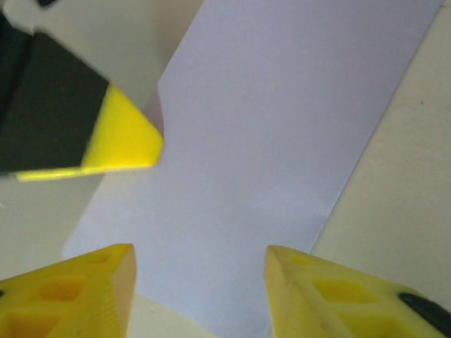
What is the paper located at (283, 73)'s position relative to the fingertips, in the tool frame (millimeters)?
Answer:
43 to the right, 34 up, 96 forward
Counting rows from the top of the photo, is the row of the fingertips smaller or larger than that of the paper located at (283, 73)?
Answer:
larger
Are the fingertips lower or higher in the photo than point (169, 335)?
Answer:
higher
